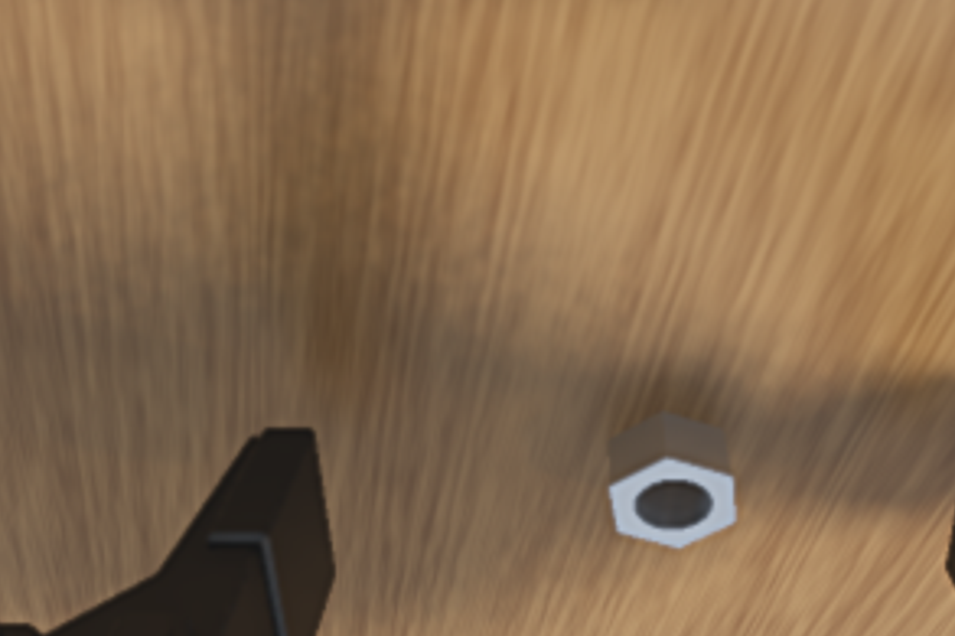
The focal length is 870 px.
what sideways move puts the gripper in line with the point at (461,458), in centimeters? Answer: Should be 2.5 centimeters to the left.
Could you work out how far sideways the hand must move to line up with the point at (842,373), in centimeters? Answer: It comes to 2.7 centimeters to the right.
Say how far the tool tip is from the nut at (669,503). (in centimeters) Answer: Something like 1.4 centimeters.
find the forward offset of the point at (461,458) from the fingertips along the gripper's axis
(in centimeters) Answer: 1.3 centimeters or so.
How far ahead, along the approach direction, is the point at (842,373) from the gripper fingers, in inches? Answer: 0.4 inches more.
